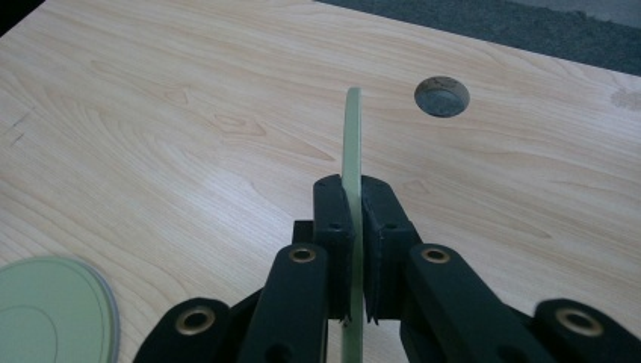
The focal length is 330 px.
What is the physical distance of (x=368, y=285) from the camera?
0.09 metres

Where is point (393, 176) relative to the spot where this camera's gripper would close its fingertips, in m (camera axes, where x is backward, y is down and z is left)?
(-0.165, -0.011, -0.053)

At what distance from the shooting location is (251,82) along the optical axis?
1.129 ft

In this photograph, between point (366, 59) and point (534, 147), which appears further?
point (366, 59)

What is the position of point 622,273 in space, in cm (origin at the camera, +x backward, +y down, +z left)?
(-22.5, 6.3, -20.8)

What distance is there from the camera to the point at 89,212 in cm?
29.5

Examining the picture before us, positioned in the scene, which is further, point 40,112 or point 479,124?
point 40,112

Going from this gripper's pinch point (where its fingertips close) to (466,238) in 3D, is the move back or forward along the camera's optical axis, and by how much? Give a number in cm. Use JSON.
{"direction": "forward", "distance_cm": 13.4}

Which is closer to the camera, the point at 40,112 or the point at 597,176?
the point at 597,176

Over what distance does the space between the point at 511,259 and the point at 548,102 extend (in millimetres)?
154

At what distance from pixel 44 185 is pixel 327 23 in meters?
0.34

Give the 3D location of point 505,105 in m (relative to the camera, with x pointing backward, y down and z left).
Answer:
(-0.296, -0.069, -0.168)

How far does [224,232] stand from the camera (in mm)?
272

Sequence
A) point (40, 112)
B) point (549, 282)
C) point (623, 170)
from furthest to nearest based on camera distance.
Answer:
point (40, 112) → point (623, 170) → point (549, 282)

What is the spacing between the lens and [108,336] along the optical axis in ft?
0.77

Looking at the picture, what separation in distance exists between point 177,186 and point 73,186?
10.7 centimetres

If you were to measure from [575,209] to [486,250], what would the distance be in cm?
7.8

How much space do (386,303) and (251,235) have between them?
0.20 metres

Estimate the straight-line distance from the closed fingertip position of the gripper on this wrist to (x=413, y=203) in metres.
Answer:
0.17

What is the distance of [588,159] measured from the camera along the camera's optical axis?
0.26 metres

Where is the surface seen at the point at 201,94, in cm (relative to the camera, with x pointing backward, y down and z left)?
(-34.5, -9.1, 12.4)

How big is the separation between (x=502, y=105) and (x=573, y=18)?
1.23 meters

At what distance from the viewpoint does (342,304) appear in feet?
0.26

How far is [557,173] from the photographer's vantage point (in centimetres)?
26.2

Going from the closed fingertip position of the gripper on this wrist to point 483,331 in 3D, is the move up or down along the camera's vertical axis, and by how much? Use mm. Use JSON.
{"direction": "down", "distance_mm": 17}

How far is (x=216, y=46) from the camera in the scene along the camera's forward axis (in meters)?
0.38

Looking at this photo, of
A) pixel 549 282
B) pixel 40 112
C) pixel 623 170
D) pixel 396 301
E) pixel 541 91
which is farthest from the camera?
pixel 40 112
